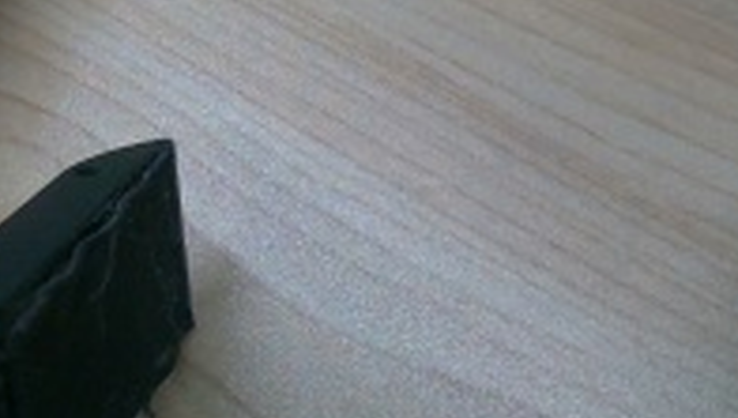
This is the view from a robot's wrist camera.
Straight-line distance, the surface at (736, 325) to the surface at (694, 355): 0.007 m.
From the viewpoint of this photo, the surface at (370, 416) is 0.098 m away.
The range from the camera to the surface at (736, 325) is 0.098 m.
The surface at (205, 295) appears at a camera distance of 0.106 m.
The distance between the lens and the surface at (694, 355) is 0.097 m.
The estimated depth of the surface at (370, 9) from the camera is 0.121 m.
